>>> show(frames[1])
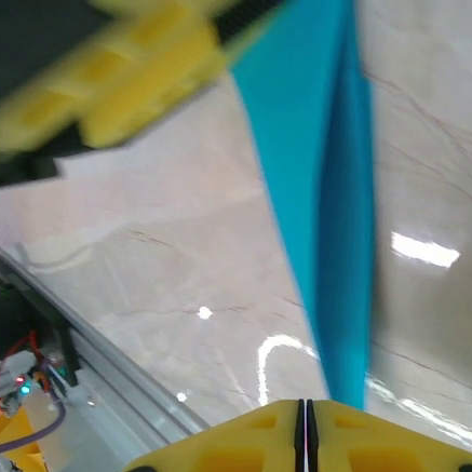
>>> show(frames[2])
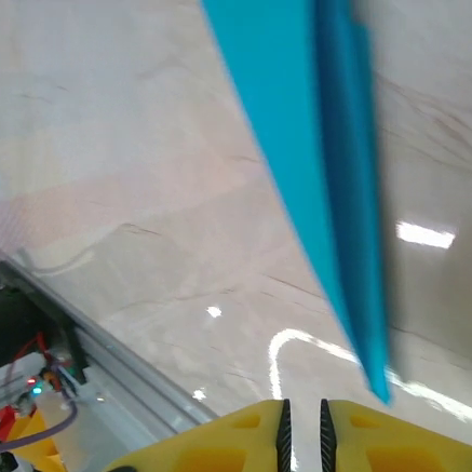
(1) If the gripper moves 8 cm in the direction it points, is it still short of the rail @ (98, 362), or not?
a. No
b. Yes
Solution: b. Yes
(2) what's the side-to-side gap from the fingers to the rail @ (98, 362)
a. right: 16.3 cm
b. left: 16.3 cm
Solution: b. left: 16.3 cm
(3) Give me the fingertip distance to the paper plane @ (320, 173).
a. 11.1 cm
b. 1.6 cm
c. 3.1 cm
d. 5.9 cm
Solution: d. 5.9 cm
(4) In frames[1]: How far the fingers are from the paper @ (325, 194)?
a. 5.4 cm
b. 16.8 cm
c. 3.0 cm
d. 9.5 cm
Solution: a. 5.4 cm
